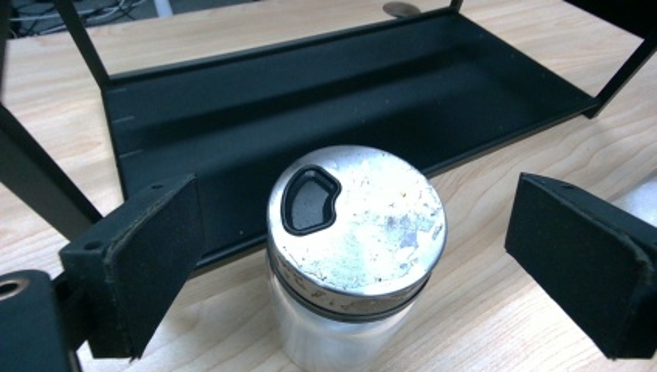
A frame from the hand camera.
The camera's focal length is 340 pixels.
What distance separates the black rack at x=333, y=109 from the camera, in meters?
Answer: approximately 0.287 m
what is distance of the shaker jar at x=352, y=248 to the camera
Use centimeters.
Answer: approximately 8.6 cm
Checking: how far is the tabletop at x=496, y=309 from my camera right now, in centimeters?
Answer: approximately 19.9 cm
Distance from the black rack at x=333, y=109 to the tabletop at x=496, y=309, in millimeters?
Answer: approximately 190 mm
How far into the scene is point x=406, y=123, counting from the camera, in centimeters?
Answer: approximately 28.3 cm
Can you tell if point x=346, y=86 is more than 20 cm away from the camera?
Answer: yep
